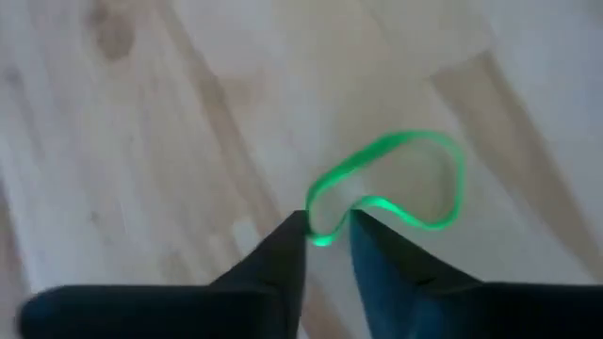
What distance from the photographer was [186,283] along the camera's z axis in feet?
0.377

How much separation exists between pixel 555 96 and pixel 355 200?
97 mm

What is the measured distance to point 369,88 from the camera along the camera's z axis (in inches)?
5.19

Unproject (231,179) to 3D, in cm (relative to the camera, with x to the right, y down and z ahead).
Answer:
(-2.9, 0.3, 12.4)

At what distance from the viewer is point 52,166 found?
127 millimetres

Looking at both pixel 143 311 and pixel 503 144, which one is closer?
pixel 143 311

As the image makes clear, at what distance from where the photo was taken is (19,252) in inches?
4.69

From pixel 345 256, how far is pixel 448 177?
0.052 meters

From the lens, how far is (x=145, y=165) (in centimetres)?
12.6

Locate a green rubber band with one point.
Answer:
(400,183)

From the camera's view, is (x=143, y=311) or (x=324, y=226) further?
(x=324, y=226)

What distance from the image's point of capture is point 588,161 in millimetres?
122

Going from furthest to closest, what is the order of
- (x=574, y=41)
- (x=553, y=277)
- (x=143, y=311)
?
(x=574, y=41) → (x=553, y=277) → (x=143, y=311)

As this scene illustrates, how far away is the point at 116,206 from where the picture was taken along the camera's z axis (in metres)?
0.123

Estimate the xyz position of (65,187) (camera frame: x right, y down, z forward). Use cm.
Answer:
(-9.9, 0.7, 12.5)

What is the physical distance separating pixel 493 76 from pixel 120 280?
0.174 m

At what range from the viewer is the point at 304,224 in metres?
0.093

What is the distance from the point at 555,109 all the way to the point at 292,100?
0.365 ft
